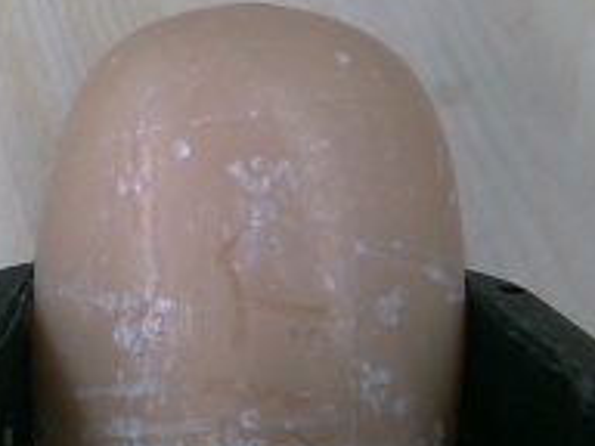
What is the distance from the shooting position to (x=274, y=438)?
0.068 meters

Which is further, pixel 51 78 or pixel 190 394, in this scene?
pixel 51 78

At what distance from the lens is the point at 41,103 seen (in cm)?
12.9

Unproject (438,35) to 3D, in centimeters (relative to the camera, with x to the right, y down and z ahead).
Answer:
(2.8, -3.8, 14.7)

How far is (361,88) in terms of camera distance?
0.076m

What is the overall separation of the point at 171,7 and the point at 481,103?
0.066 m

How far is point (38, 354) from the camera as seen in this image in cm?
7.4

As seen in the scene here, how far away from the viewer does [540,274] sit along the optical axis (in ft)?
0.486

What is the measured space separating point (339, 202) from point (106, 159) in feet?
0.083

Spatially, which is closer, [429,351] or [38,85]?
[429,351]

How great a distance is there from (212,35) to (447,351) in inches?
1.76

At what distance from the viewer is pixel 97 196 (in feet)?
0.234

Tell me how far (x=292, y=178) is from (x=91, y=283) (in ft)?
0.079

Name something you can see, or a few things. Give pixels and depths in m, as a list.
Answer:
- soap [246, 320]: 0.068 m

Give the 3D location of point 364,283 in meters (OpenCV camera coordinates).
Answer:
(0.007, 0.006, 0.072)

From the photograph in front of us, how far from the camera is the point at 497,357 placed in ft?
0.267

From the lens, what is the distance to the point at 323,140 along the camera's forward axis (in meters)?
0.072

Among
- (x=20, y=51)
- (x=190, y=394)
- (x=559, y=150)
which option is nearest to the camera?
(x=190, y=394)
